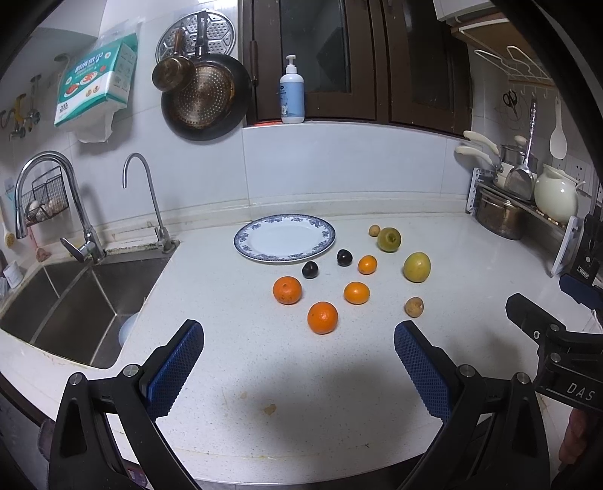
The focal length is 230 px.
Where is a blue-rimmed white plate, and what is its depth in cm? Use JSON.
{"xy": [323, 236], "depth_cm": 48.5}
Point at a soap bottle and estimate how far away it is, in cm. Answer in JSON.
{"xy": [292, 94], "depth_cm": 45.1}
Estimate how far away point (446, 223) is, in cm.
55.6
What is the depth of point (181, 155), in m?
0.49
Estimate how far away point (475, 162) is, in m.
0.56
